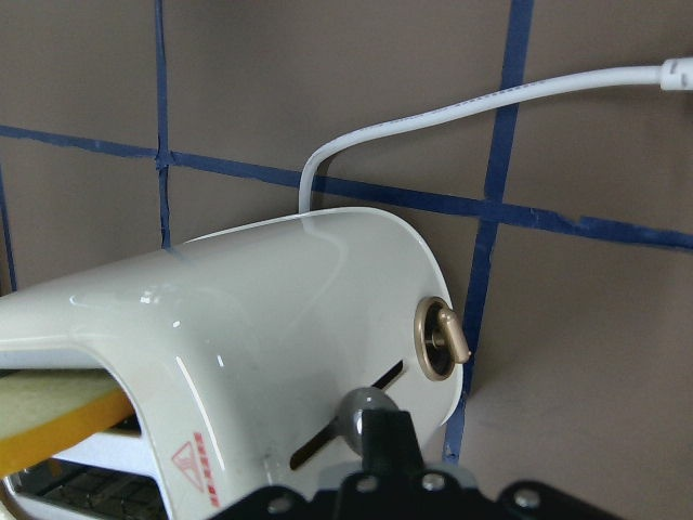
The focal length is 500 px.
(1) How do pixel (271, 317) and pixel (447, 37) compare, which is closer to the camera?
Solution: pixel (271, 317)
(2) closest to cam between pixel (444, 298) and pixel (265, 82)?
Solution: pixel (444, 298)
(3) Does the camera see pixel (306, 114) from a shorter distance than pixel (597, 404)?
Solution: no
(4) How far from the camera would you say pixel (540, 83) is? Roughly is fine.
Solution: 23 cm
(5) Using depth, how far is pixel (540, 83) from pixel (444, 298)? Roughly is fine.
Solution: 11 cm
